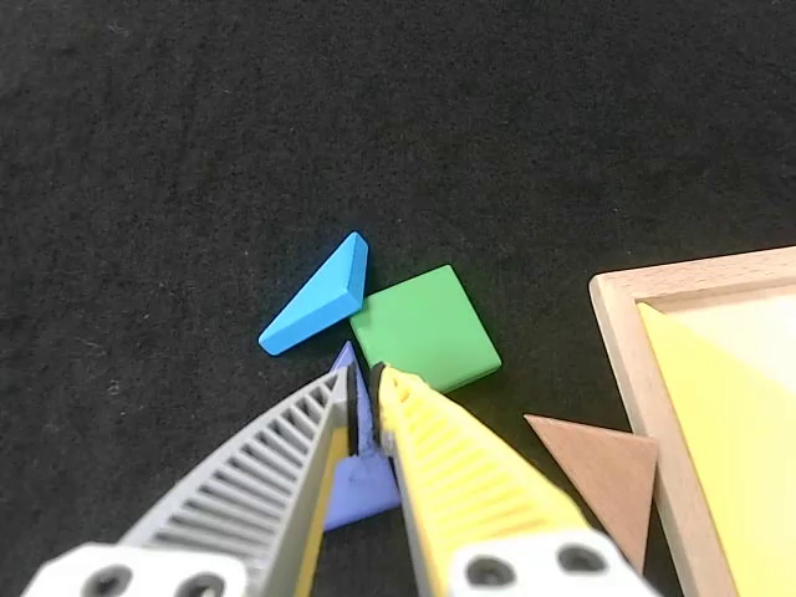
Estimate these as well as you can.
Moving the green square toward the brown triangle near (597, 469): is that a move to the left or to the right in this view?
Right.

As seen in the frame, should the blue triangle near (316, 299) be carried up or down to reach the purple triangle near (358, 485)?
Down.

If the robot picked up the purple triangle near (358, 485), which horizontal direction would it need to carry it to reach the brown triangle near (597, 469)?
Right.

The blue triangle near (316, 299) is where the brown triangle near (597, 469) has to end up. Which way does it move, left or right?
Left.

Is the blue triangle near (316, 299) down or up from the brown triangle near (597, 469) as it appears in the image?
Up.

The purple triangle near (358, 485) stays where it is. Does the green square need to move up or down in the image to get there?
Down.

